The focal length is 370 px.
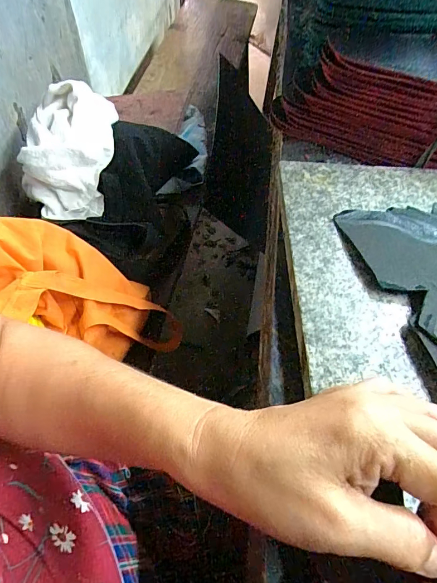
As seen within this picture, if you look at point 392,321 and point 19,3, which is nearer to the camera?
point 392,321

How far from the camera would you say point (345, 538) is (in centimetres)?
14.1

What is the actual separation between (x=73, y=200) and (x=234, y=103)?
45.0 cm

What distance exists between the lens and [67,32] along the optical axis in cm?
83.5

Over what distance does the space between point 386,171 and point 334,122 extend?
0.083 m

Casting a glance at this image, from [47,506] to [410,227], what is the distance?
371 mm

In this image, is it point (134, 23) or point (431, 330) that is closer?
point (431, 330)

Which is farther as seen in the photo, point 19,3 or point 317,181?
point 19,3

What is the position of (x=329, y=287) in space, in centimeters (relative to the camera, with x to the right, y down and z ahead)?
(8.9, -0.3, 29.7)

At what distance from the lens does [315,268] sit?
0.307 metres

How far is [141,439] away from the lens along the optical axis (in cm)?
19.5

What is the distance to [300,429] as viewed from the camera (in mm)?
161

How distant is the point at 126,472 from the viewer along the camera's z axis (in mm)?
379

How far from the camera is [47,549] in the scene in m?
0.255

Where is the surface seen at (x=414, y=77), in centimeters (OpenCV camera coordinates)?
(18.6, -20.2, 35.1)

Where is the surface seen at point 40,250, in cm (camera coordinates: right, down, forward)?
(-22.4, -5.1, 46.6)

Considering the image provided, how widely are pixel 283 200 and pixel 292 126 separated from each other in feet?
0.463

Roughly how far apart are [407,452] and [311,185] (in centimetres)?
27.4

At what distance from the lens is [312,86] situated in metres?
0.402

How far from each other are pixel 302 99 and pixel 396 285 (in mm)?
253

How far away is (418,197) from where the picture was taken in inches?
14.39

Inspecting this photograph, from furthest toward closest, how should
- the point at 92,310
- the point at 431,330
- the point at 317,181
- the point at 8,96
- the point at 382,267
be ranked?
1. the point at 8,96
2. the point at 92,310
3. the point at 317,181
4. the point at 382,267
5. the point at 431,330

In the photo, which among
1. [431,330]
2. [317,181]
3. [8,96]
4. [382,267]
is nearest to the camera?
[431,330]
